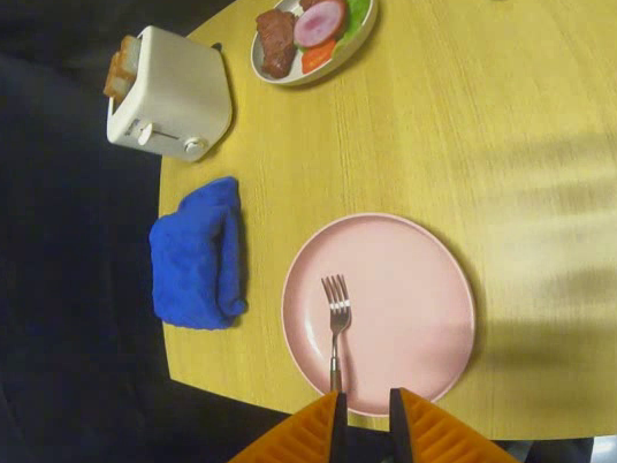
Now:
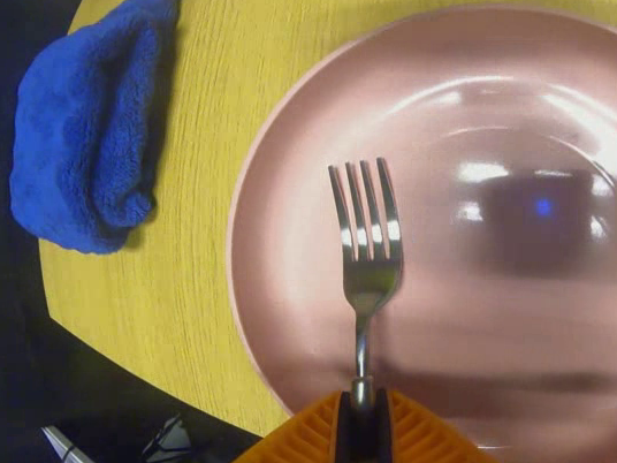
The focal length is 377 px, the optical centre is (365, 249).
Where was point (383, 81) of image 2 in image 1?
[330, 250]
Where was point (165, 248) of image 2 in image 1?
[253, 324]
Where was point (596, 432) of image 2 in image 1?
[436, 385]
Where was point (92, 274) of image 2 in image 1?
[210, 343]
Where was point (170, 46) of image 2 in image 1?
[241, 222]
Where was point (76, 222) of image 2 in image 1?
[210, 314]
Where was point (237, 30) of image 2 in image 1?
[273, 218]
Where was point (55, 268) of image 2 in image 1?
[179, 344]
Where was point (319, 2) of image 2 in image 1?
[305, 206]
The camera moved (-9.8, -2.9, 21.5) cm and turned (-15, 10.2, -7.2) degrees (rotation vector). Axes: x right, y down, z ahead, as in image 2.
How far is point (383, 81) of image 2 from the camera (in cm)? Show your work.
In image 1: (330, 250)
Lens distortion: too large to triangulate
Estimated depth ≈ 12.6 cm
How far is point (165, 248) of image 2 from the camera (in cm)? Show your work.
In image 1: (253, 324)
Lens distortion: too large to triangulate
Estimated depth ≈ 19.9 cm
